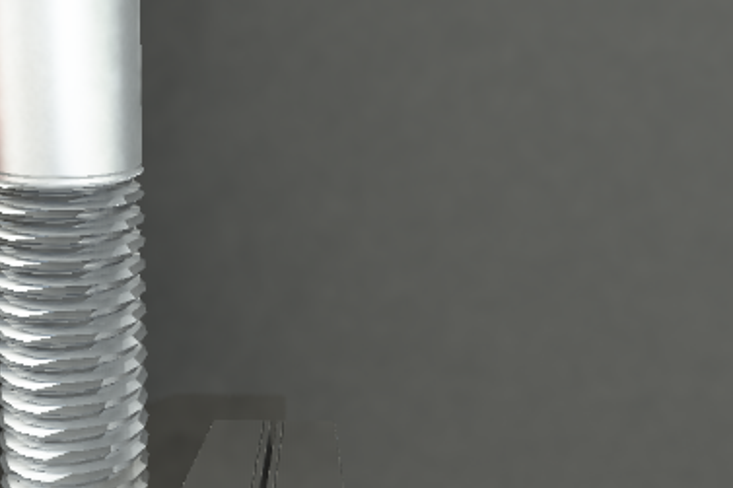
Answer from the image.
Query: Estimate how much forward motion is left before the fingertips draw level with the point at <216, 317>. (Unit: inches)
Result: approximately 0.7 inches
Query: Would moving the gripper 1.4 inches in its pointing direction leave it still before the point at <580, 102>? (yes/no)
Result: no
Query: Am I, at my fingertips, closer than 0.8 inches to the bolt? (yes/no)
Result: no
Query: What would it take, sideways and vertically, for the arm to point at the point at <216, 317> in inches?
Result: left: 0.4 inches, up: 0.6 inches
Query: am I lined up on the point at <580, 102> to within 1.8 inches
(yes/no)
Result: no
